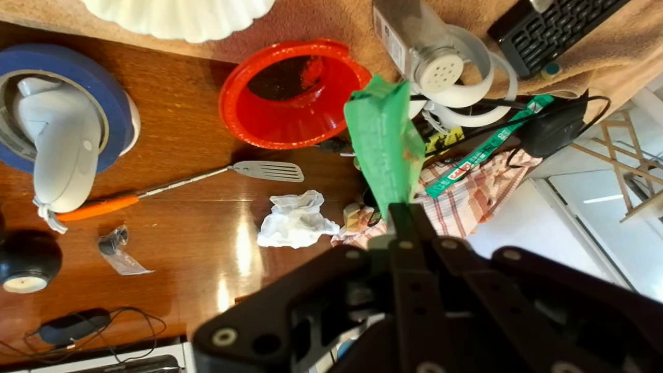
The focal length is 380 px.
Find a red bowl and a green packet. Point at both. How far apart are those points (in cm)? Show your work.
Red bowl: pixel (277, 125), depth ≈ 41.3 cm
Green packet: pixel (387, 143), depth ≈ 16.0 cm
Gap in the image plane ≈ 9.8 cm
Depth gap = 41.3 - 16.0 = 25.3 cm
Distance = √(gap in the image plane² + depth gap²) = √(9.8² + 25.3²) = 27.1 cm
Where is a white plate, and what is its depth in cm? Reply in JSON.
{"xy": [199, 21], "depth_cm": 27.9}
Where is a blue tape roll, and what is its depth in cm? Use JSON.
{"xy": [52, 58], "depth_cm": 27.7}
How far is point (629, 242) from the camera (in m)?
2.565
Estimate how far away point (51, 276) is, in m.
0.461
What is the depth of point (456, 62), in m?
0.315
